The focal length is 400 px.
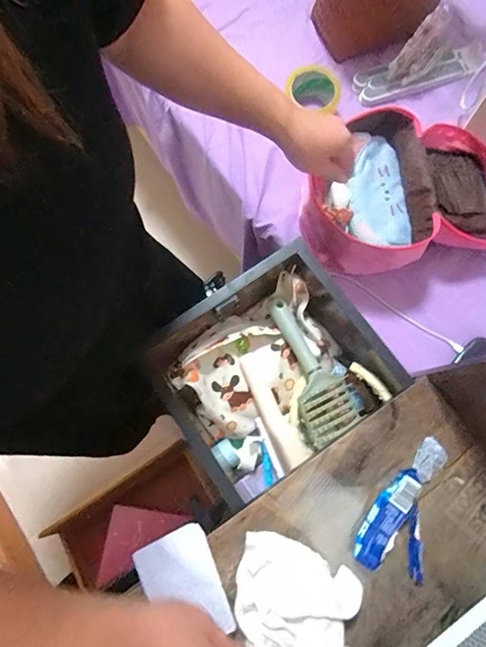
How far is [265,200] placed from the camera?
2.368 feet

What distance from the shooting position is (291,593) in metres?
0.367

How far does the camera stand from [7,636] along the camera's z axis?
266mm

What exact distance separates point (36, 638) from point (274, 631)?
0.665ft

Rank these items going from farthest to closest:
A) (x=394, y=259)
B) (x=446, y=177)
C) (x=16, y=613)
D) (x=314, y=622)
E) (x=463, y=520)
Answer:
1. (x=446, y=177)
2. (x=394, y=259)
3. (x=463, y=520)
4. (x=314, y=622)
5. (x=16, y=613)

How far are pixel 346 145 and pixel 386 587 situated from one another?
0.478 m

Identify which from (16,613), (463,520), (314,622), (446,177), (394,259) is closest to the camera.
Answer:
(16,613)

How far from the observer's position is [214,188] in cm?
82.3

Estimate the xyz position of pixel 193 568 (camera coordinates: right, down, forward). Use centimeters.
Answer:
(-4.8, 23.5, 38.1)

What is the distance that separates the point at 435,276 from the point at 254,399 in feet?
1.355

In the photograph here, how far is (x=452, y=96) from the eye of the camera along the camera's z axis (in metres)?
0.761

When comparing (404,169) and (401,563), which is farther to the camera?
(404,169)

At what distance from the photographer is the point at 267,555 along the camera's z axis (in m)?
0.378

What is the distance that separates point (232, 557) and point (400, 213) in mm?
546

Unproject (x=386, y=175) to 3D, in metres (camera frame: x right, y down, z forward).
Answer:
(0.242, -0.249, 0.669)

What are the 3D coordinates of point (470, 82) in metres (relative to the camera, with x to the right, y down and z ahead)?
(0.427, -0.452, 0.745)

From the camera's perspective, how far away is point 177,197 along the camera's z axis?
127.9 cm

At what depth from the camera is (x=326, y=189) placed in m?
0.656

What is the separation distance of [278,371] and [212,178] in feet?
1.532

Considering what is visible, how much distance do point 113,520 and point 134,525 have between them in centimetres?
5.6

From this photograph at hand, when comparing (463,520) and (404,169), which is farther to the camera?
(404,169)

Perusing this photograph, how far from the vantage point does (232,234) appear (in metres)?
0.902

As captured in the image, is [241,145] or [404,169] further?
[241,145]
